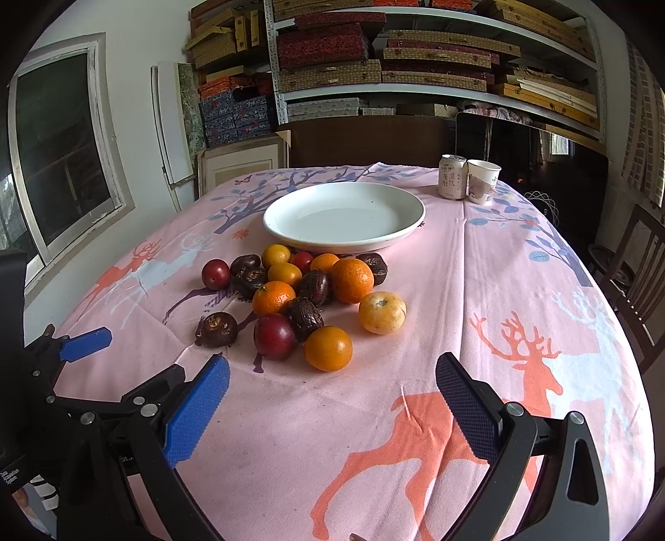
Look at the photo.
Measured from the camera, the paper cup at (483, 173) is 15.9 inches away.
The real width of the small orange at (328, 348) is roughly 1.4 inches.
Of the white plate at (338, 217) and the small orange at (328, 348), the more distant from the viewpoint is the white plate.
